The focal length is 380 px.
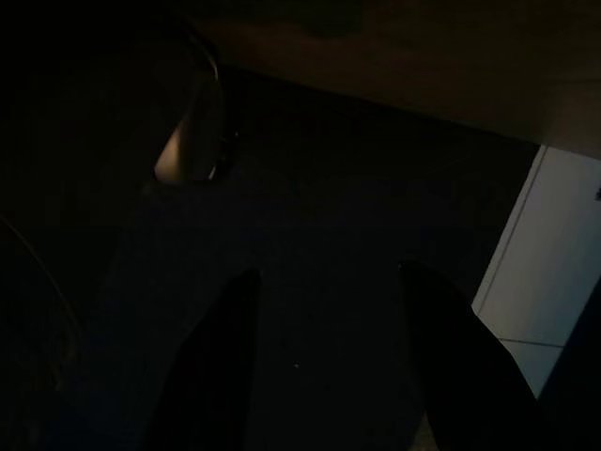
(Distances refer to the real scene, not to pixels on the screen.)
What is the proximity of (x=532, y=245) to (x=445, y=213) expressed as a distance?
8.30 inches

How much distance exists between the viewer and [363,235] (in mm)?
674

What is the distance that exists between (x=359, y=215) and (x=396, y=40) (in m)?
0.49

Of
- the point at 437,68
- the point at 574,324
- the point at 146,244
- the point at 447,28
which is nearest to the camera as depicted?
the point at 447,28

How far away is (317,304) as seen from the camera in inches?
27.76

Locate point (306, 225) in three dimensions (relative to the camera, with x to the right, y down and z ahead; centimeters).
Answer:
(0.6, 0.8, 65.0)

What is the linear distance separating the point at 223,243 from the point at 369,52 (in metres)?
0.48

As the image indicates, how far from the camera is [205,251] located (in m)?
0.64

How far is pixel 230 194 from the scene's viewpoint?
611 millimetres

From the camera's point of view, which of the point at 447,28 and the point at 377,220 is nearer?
the point at 447,28

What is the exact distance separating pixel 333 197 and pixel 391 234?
130 millimetres

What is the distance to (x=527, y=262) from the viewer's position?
29.90 inches

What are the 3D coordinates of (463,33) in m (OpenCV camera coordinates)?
(0.061, -0.071, 0.145)

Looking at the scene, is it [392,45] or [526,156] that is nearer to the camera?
[392,45]

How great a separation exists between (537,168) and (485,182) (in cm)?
10.3

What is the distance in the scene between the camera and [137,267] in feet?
2.05

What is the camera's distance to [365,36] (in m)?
0.18

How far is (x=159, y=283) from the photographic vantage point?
0.64m

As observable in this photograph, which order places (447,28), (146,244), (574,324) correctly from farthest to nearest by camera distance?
(574,324) > (146,244) > (447,28)

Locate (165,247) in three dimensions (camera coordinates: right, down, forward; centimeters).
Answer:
(-22.6, 4.5, 62.4)

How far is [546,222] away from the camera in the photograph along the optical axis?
73.4 centimetres

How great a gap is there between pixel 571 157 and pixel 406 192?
0.32m
